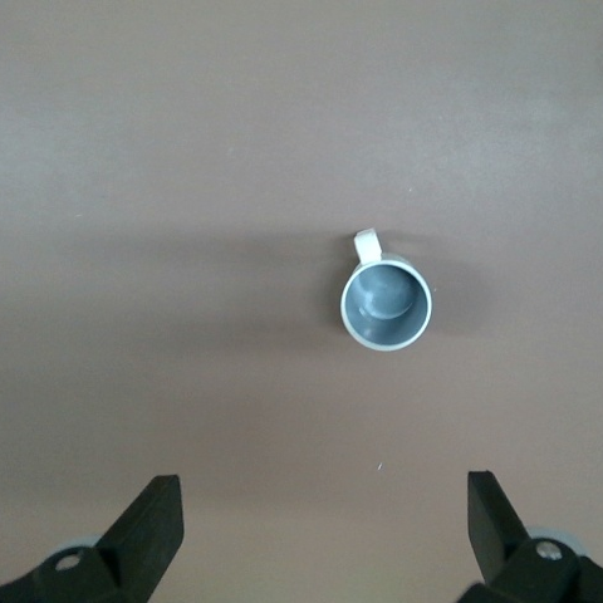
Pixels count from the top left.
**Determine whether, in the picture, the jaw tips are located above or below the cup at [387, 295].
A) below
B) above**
A) below

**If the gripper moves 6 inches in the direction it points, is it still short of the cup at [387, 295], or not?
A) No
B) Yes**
B) Yes

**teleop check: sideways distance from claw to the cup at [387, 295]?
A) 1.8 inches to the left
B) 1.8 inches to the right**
B) 1.8 inches to the right

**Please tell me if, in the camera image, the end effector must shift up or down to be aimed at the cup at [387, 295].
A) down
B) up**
B) up

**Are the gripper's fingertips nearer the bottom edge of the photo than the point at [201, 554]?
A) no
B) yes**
A) no

